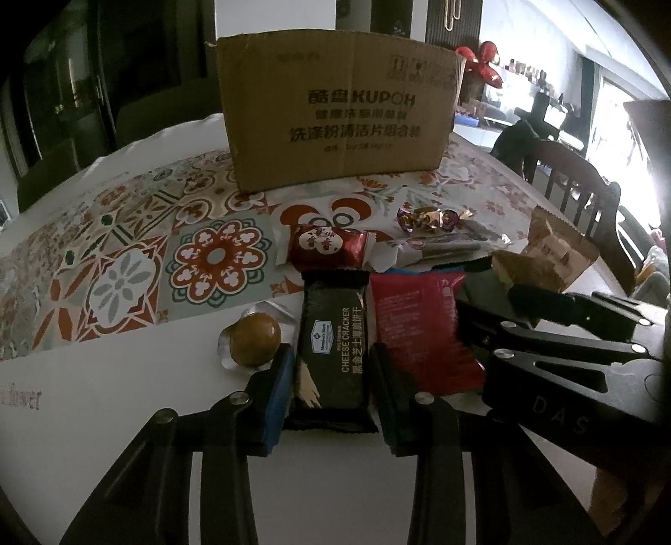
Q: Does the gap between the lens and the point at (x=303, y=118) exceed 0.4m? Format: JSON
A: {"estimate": false}
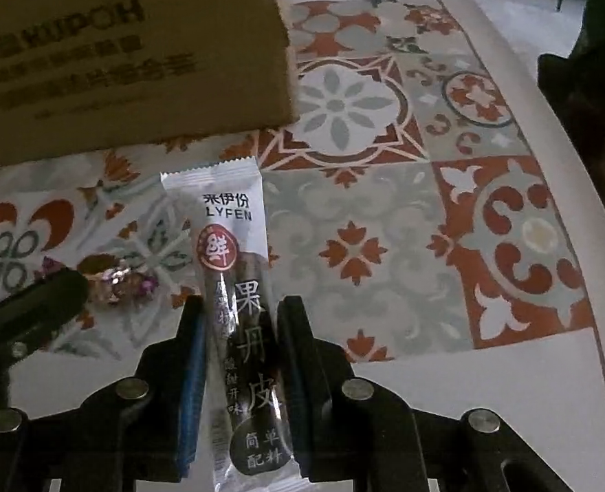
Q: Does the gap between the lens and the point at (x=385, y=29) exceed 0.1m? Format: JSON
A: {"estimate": true}
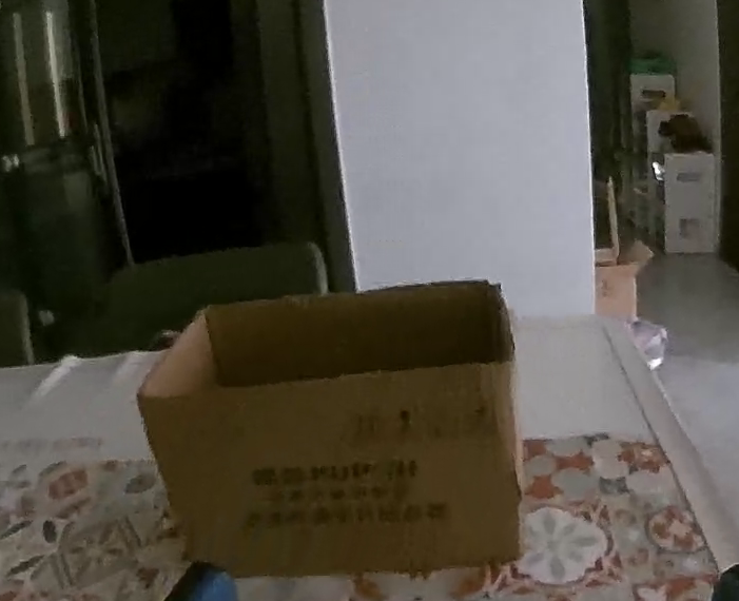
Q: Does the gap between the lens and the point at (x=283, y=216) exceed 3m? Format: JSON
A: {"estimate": false}
